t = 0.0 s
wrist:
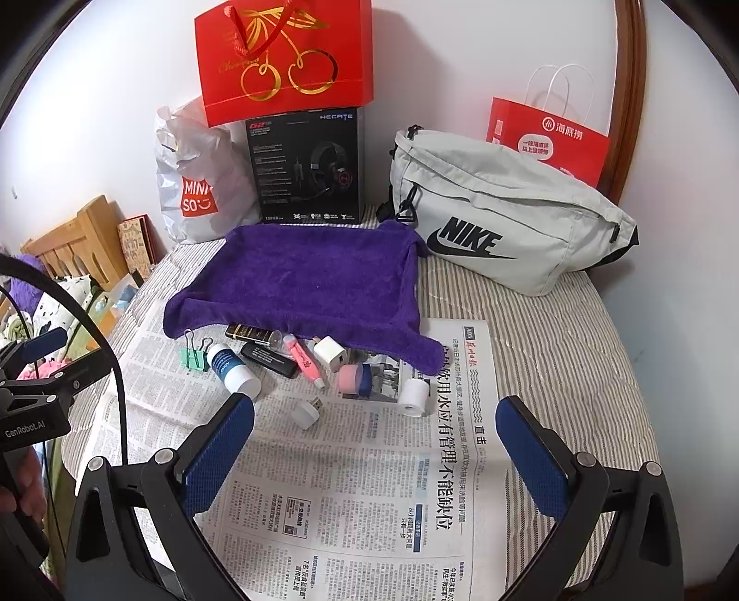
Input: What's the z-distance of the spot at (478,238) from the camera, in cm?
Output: Approximately 38.6 cm.
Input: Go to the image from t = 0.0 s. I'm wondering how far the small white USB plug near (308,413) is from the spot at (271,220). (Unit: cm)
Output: Around 43.7 cm.
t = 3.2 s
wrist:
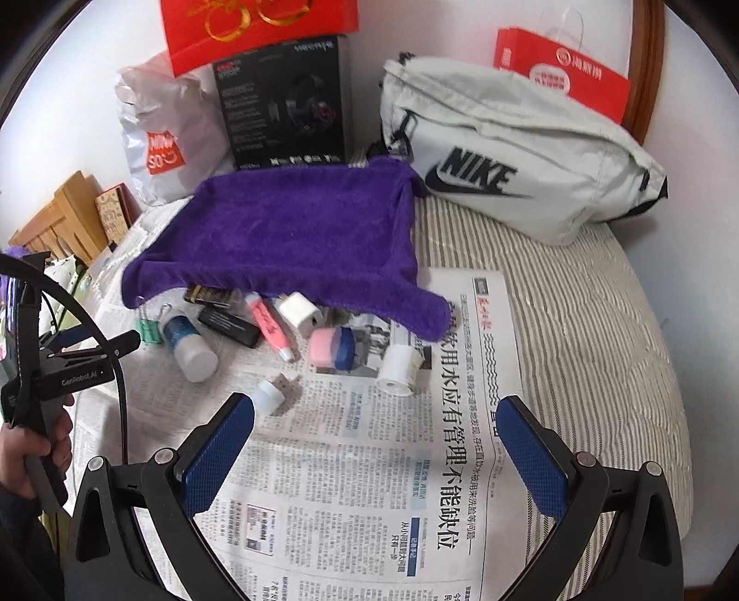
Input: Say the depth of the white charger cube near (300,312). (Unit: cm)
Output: The depth is 23.4 cm.
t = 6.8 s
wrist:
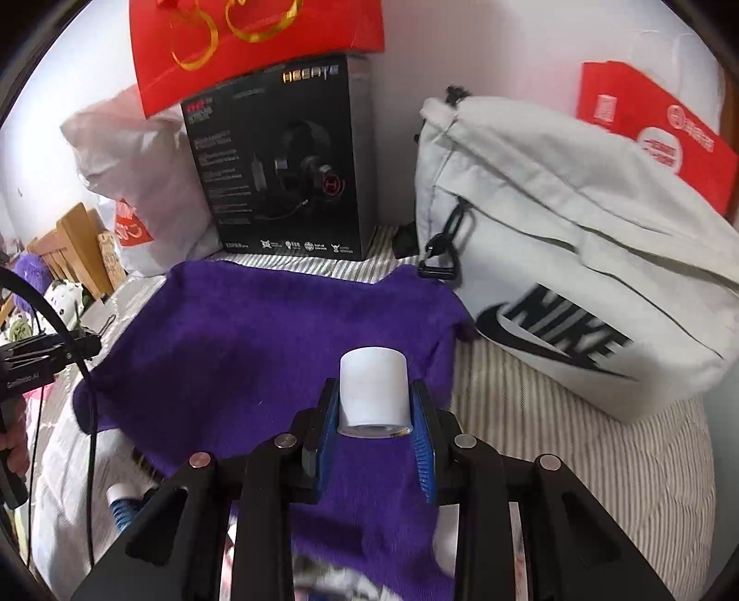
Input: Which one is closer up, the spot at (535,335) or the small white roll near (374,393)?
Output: Going with the small white roll near (374,393).
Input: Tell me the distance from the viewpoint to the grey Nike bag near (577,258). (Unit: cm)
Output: Its depth is about 15.1 cm.
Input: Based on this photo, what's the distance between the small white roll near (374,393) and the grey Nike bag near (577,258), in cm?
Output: It's about 15.8 cm.
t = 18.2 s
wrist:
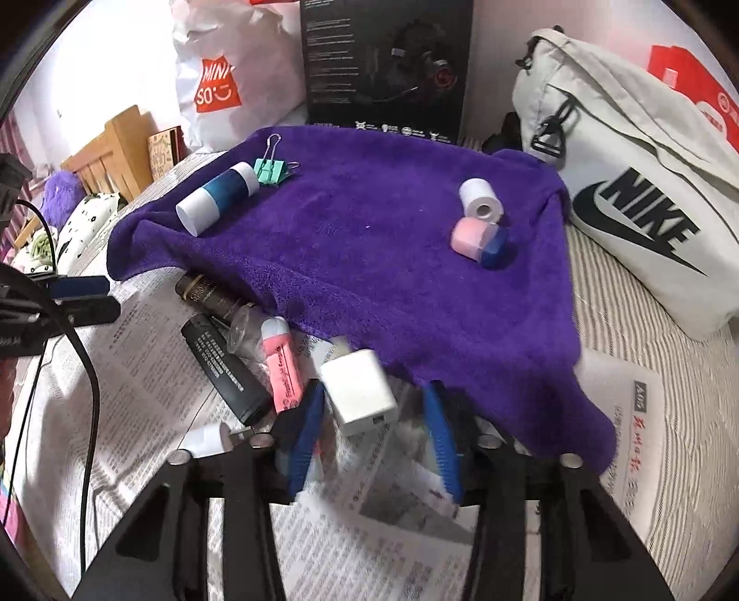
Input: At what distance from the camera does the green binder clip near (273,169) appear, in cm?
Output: Depth: 24.1 cm.
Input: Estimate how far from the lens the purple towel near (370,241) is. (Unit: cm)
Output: Estimated at 19.3 cm.
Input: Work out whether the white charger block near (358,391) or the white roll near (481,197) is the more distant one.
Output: The farther one is the white roll.
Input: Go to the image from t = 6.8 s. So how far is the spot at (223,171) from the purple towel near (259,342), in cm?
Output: Somewhere around 20.8 cm.
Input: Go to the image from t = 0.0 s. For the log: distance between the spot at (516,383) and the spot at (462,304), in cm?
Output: Straight line: 14.0 cm.
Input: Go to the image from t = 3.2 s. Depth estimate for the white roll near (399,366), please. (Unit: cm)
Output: 21.5 cm.
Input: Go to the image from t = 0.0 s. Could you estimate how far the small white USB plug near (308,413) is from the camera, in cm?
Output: The small white USB plug near (308,413) sits about 26.6 cm away.
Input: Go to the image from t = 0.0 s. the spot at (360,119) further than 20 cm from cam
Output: Yes.
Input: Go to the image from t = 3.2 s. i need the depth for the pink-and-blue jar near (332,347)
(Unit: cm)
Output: 22.4 cm from the camera.
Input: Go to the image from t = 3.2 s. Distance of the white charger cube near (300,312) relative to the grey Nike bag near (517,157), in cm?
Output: Best guess: 28.8 cm.
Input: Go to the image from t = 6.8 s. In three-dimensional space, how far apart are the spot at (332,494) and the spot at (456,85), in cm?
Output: Roughly 40.8 cm.
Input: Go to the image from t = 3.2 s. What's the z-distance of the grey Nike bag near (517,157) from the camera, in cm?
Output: That's 25.8 cm.
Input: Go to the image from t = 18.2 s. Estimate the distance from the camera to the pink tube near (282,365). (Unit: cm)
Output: I'd say 13.3 cm.
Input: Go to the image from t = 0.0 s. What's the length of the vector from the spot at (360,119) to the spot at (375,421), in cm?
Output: Close to 46.9 cm.
